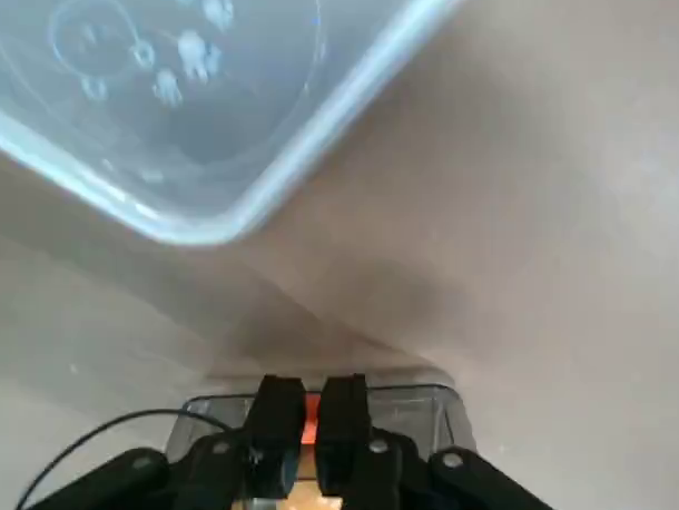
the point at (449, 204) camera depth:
0.148 meters
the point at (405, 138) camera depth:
0.135 meters
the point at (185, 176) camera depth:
0.141 meters
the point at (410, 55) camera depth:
0.121 meters
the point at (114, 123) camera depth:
0.131 meters
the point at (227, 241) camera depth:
0.154 meters
